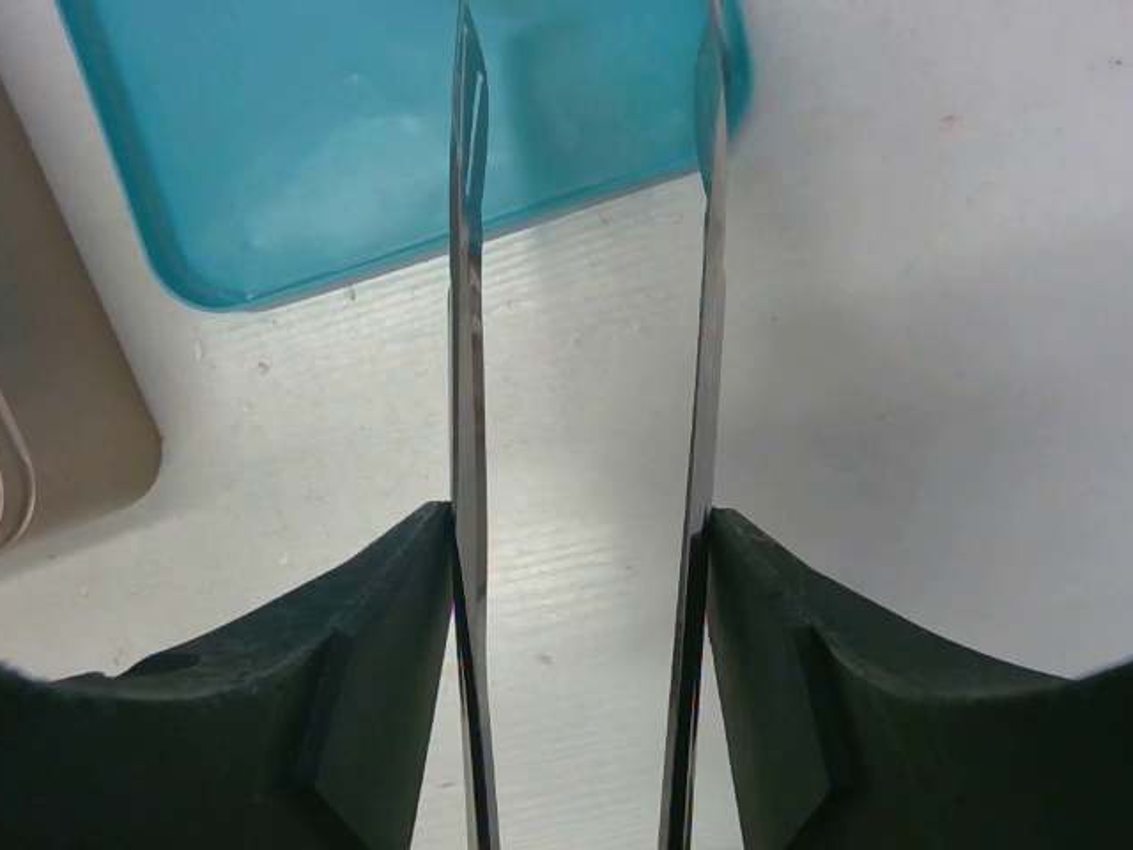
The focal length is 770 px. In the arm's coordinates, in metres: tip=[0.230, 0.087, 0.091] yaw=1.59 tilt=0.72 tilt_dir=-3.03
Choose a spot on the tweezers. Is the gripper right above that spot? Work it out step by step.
Tweezers: at (470, 80)
Going straight down, the gripper lands at: (606, 439)
Offset right in the image ~ -0.039 m
Offset up in the image ~ 0.105 m
Image right, in the arm's axes = (cos(yaw), sin(yaw)) = (cos(1.59), sin(1.59)) = (-0.019, 1.000)
Image up, in the arm's axes = (-sin(yaw), cos(yaw)) = (-1.000, -0.019)
Move = offset right * image right + offset up * image up = -0.039 * (-0.019, 1.000) + 0.105 * (-1.000, -0.019) = (-0.104, -0.041) m
New position = tip + move = (0.230, 0.087) + (-0.104, -0.041) = (0.126, 0.046) m
Distance to move = sqrt((-0.104)**2 + (-0.041)**2) = 0.112 m
Lined up (within 0.02 m)? 0.112 >= 0.02, so no
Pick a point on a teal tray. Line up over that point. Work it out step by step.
Teal tray: at (271, 101)
Going straight down, the gripper lands at: (606, 439)
Offset right in the image ~ -0.099 m
Offset up in the image ~ 0.100 m
Image right, in the arm's axes = (cos(yaw), sin(yaw)) = (cos(1.59), sin(1.59)) = (-0.019, 1.000)
Image up, in the arm's axes = (-sin(yaw), cos(yaw)) = (-1.000, -0.019)
Move = offset right * image right + offset up * image up = -0.099 * (-0.019, 1.000) + 0.100 * (-1.000, -0.019) = (-0.098, -0.101) m
New position = tip + move = (0.230, 0.087) + (-0.098, -0.101) = (0.132, -0.014) m
Distance to move = sqrt((-0.098)**2 + (-0.101)**2) = 0.141 m
Lined up before moving (within 0.02 m)? 0.141 >= 0.02, so no
